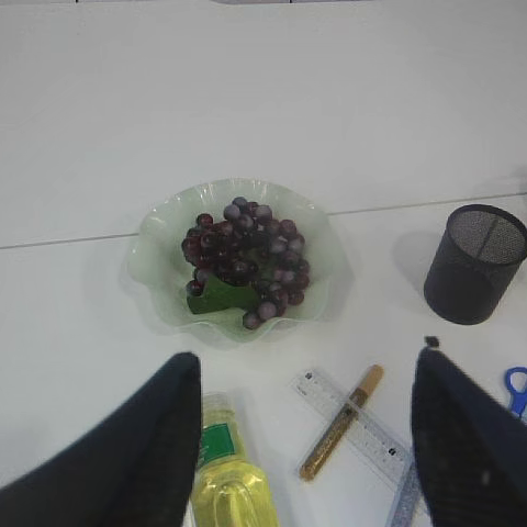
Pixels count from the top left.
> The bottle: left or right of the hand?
Left.
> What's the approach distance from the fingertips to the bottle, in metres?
~0.210 meters.
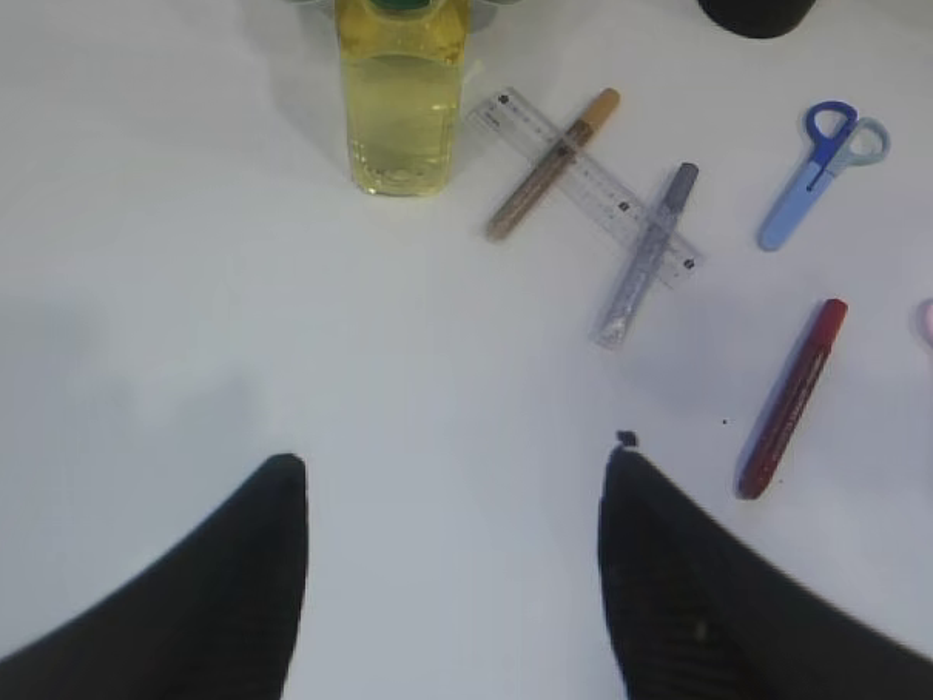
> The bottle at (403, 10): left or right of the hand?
Left.
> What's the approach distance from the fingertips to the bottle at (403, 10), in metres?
~0.245 meters.
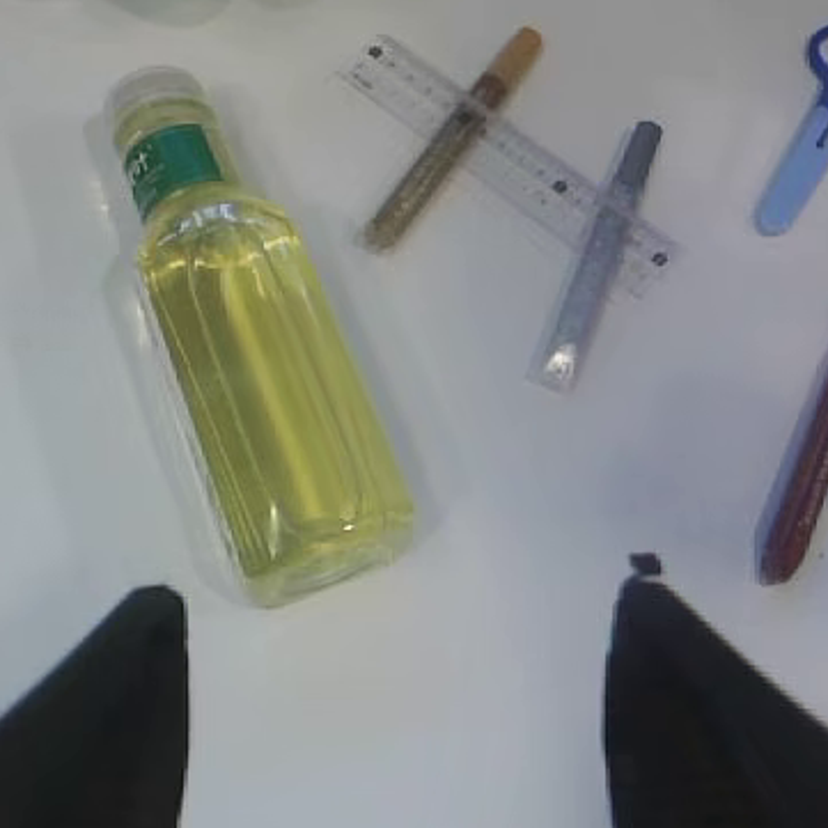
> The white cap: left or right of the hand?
Left.
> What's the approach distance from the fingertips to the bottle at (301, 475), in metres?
~0.218 meters.
